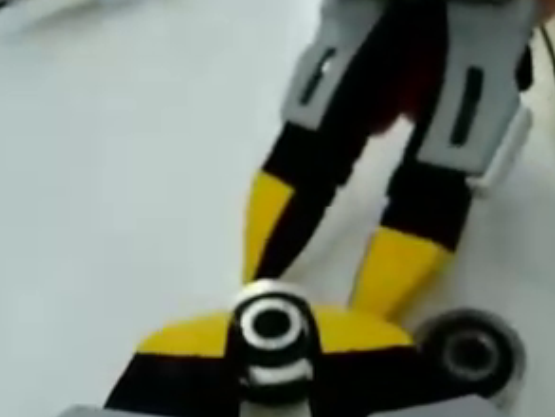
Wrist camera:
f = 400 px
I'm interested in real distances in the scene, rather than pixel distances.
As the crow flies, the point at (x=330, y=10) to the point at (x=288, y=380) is 14 centimetres.
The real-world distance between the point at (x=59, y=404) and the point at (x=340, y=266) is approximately 13 centimetres.
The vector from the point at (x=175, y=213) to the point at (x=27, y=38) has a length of 55 centimetres.
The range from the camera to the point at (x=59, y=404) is 12 centimetres.
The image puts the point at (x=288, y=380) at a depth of 12 centimetres.
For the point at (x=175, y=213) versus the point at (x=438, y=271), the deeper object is the point at (x=175, y=213).
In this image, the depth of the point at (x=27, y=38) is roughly 53 centimetres.
